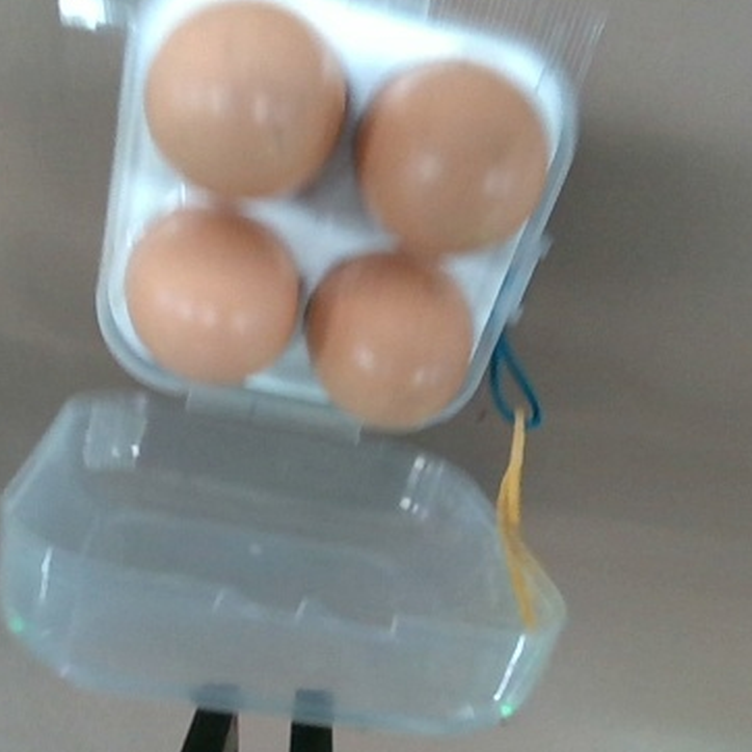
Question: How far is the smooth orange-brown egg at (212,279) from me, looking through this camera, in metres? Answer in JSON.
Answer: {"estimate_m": 0.176}

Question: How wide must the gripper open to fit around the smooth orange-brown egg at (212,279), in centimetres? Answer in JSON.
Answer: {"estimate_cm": 3.9}

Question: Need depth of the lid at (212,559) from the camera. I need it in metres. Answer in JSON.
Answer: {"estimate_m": 0.195}

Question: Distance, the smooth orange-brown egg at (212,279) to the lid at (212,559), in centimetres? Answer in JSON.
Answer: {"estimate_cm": 6.7}

